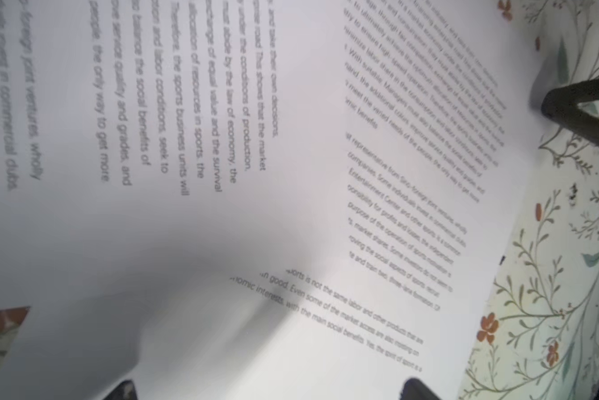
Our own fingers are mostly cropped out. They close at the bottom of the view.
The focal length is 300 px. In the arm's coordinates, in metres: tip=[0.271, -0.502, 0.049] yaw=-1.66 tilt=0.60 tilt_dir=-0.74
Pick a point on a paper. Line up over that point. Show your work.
Paper: pixel (278, 355)
Spot straight below the gripper: (236, 358)
Gap right in the image ≈ 0.019 m
Gap up in the image ≈ -0.002 m
Image right, in the arm's axes = (cos(yaw), sin(yaw)) = (cos(-1.66), sin(-1.66)) = (-0.089, -0.996)
Image up, in the arm's axes = (-sin(yaw), cos(yaw)) = (0.996, -0.089)
Move = gap right × image right + gap up × image up = 0.019 × (-0.089, -0.996) + (-0.002) × (0.996, -0.089) = (-0.004, -0.019) m
Target = tip + move = (0.271, -0.502) + (-0.004, -0.019) = (0.267, -0.521) m
Length of the move = √((-0.004)² + (-0.019)²) = 0.019 m
Lined up already (within 0.02 m)? 0.019 < 0.02, so yes
